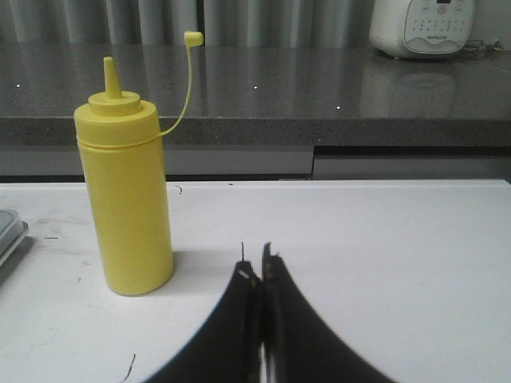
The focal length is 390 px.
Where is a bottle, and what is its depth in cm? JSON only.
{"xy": [117, 127], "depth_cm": 28.4}
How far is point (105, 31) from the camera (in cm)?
107.5
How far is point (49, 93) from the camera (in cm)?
59.7
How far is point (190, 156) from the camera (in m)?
0.548
